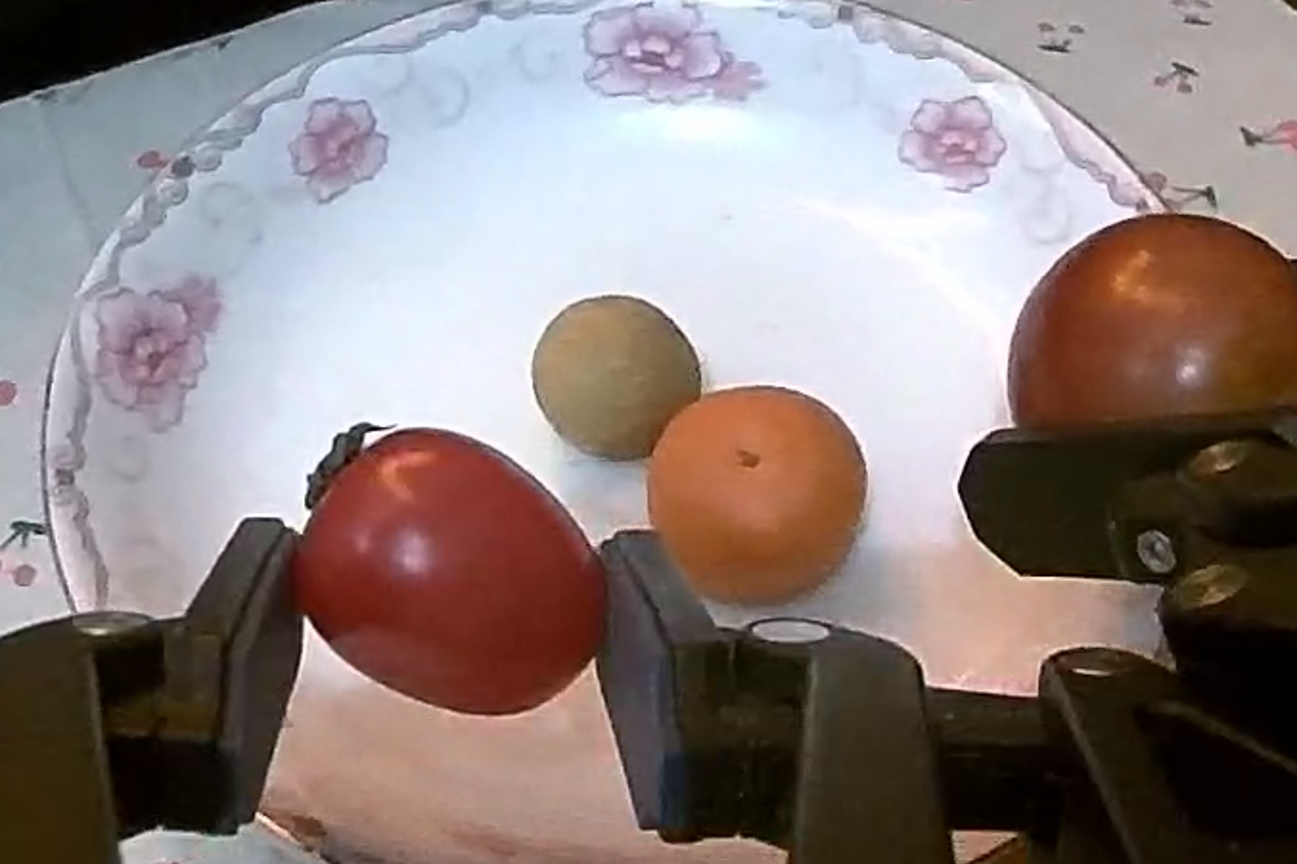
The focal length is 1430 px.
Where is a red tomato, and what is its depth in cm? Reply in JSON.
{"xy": [435, 569], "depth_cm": 14.3}
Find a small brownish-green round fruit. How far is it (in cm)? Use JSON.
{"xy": [615, 370], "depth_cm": 21.5}
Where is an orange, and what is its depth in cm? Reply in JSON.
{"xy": [753, 483], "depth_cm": 19.3}
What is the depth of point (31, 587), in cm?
22.5
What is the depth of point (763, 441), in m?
0.20
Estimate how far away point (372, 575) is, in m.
0.14
